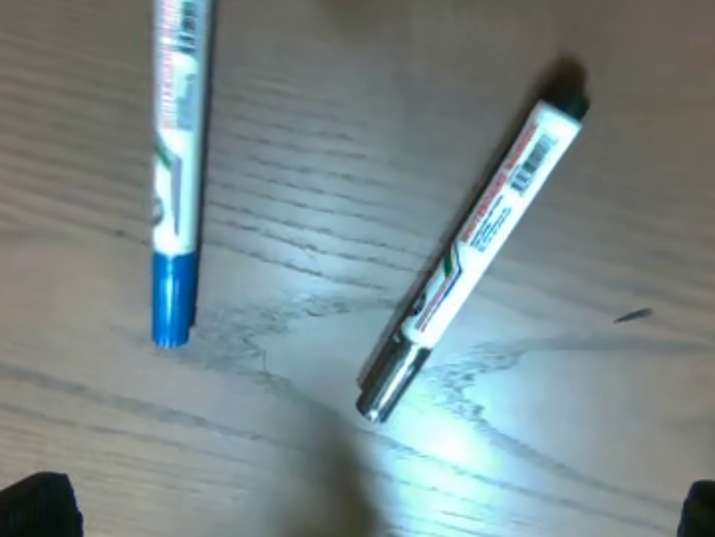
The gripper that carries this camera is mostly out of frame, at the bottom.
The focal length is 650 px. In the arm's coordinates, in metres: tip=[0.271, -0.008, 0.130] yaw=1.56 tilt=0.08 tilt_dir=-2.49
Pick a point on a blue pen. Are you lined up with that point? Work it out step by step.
Blue pen: at (179, 144)
Where the gripper would land: (391, 220)
Gap right in the image ≈ -0.069 m
Gap up in the image ≈ 0.028 m
Image right, in the arm's axes = (cos(yaw), sin(yaw)) = (cos(1.56), sin(1.56)) = (0.011, 1.000)
Image up, in the arm's axes = (-sin(yaw), cos(yaw)) = (-1.000, 0.011)
Move = gap right × image right + gap up × image up = -0.069 × (0.011, 1.000) + 0.028 × (-1.000, 0.011) = (-0.029, -0.069) m
Goal = tip + move = (0.271, -0.008) + (-0.029, -0.069) = (0.242, -0.077) m
Length of the move = √((-0.029)² + (-0.069)²) = 0.075 m
Lined up (within 0.02 m)? 0.075 ≥ 0.02, so no
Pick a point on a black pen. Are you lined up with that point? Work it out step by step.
Black pen: at (471, 241)
Where the gripper would land: (391, 220)
Gap right in the image ≈ 0.027 m
Gap up in the image ≈ -0.003 m
Image right, in the arm's axes = (cos(yaw), sin(yaw)) = (cos(1.56), sin(1.56)) = (0.011, 1.000)
Image up, in the arm's axes = (-sin(yaw), cos(yaw)) = (-1.000, 0.011)
Move = gap right × image right + gap up × image up = 0.027 × (0.011, 1.000) + (-0.003) × (-1.000, 0.011) = (0.003, 0.027) m
Goal = tip + move = (0.271, -0.008) + (0.003, 0.027) = (0.274, 0.019) m
Length of the move = √(0.003² + 0.027²) = 0.027 m
Lined up (within 0.02 m)? 0.027 ≥ 0.02, so no
